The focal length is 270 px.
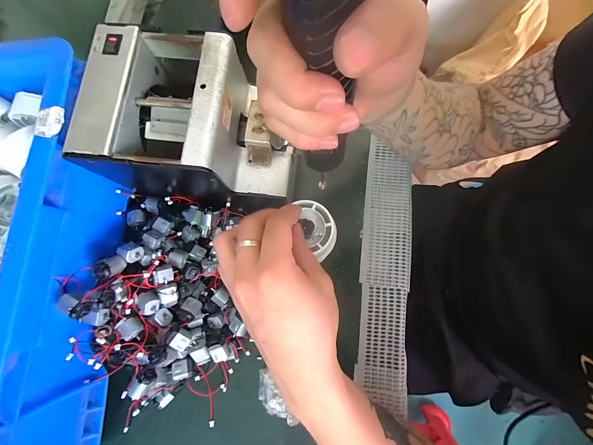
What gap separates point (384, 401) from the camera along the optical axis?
0.293 meters

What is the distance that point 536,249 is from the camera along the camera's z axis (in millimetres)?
265

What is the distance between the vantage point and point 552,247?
24.7 cm

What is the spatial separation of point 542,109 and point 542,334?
0.681ft

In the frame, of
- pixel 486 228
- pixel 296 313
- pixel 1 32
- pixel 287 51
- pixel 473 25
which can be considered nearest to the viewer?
pixel 287 51

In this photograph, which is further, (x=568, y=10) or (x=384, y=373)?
(x=568, y=10)

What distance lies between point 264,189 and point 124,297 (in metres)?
0.183

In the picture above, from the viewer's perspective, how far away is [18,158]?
254 mm

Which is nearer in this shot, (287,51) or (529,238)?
(287,51)

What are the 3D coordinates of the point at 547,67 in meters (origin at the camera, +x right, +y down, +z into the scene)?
(0.219, -0.136, 0.233)

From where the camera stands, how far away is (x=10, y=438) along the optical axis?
19.9 centimetres

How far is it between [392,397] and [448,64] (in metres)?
0.751

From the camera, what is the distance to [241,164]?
278 mm

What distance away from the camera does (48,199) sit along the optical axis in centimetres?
22.9

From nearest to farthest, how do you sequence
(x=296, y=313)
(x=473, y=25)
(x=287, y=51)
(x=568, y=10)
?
1. (x=287, y=51)
2. (x=296, y=313)
3. (x=568, y=10)
4. (x=473, y=25)

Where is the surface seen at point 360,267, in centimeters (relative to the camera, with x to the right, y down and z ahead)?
(7.9, 5.6, 32.9)

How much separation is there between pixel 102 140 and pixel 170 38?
4.26 inches

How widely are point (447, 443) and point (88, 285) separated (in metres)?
1.000

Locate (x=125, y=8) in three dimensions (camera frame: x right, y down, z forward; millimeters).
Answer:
(-244, -305, 379)

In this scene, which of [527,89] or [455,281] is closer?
[527,89]

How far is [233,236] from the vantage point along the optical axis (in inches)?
8.45

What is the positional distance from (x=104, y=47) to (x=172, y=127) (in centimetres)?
8.7

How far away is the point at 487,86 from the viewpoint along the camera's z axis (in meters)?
0.284
